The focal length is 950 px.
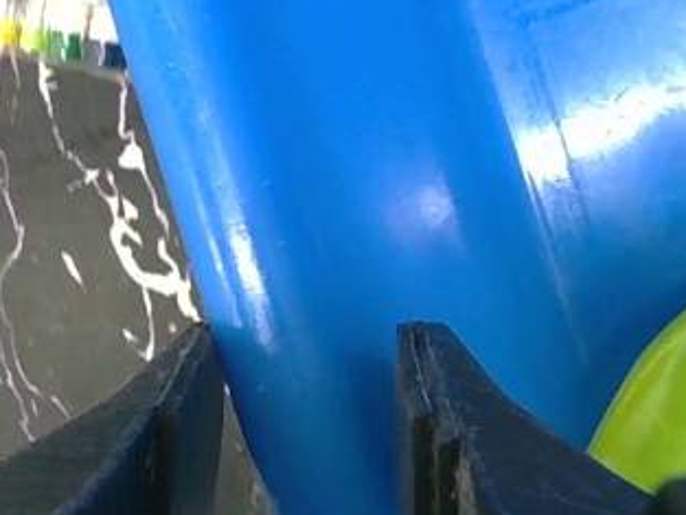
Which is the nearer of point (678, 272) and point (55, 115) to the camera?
point (678, 272)

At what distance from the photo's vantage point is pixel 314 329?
140 millimetres

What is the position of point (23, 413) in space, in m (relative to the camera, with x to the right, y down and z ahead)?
(-0.100, 0.048, 0.300)

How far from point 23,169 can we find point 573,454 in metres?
0.238

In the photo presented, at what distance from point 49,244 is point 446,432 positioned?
8.59 inches

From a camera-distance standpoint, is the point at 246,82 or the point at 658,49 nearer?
the point at 246,82

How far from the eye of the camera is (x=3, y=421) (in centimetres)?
30.2

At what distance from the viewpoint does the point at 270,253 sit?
138 mm

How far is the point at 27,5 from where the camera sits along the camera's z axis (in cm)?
27.7

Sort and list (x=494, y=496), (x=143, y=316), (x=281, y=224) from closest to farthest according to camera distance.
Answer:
(x=494, y=496)
(x=281, y=224)
(x=143, y=316)

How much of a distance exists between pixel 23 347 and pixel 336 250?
180mm

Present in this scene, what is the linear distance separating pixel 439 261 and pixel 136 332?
0.131 meters

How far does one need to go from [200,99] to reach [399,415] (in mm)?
54

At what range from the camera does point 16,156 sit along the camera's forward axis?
0.958 feet

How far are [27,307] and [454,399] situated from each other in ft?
0.718

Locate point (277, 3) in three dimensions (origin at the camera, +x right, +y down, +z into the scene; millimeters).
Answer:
(-11, -41, 153)

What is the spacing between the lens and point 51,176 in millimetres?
289

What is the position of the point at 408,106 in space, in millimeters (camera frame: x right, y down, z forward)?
(13, -30, 189)

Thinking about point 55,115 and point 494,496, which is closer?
point 494,496

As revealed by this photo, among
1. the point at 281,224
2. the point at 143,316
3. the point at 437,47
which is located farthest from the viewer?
the point at 143,316

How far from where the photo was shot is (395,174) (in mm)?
176

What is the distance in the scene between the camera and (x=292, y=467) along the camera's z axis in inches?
5.44

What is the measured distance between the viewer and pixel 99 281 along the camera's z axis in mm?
287
